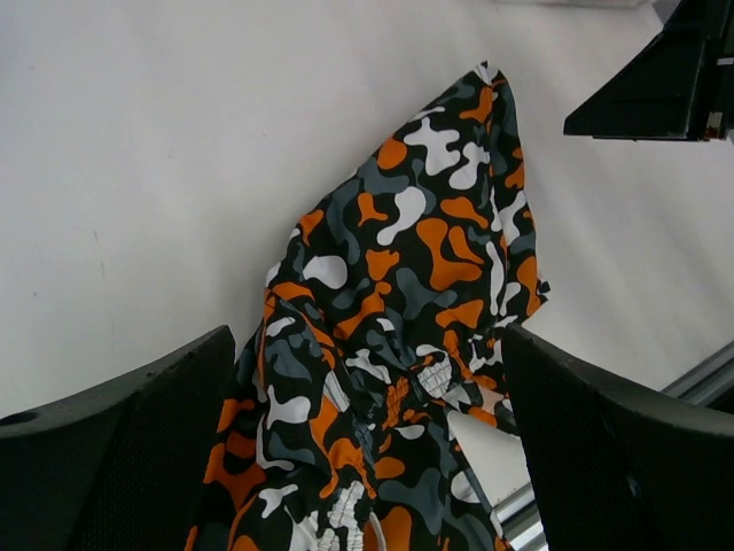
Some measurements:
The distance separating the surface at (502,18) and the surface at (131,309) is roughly 534 millimetres.
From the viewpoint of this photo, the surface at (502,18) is 551 millimetres away.
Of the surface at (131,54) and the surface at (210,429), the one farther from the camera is the surface at (131,54).
